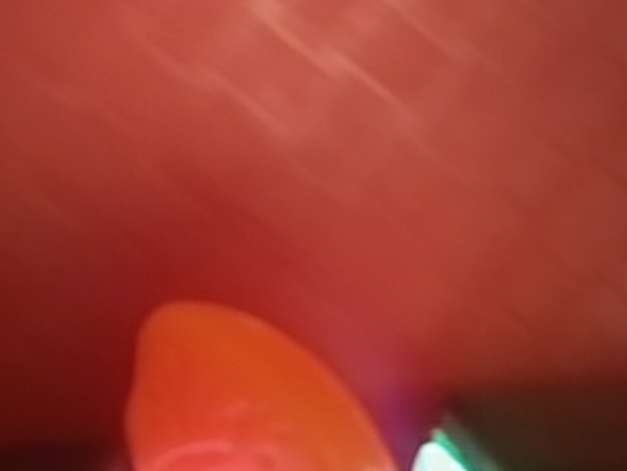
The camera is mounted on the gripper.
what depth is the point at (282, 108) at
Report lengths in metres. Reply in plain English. The distance between the lens and the point at (282, 108) is 0.059 metres.
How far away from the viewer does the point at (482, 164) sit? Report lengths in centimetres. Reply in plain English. Along the camera's viewing axis, the point at (482, 164) is 6.2 centimetres out.
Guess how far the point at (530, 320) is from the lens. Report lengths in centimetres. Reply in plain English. The point at (530, 320) sits 6.4 centimetres from the camera.
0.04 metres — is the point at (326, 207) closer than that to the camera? No.
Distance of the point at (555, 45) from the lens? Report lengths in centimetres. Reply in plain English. The z-distance from the camera to the point at (555, 45) is 6.2 centimetres.
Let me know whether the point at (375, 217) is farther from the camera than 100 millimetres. No.
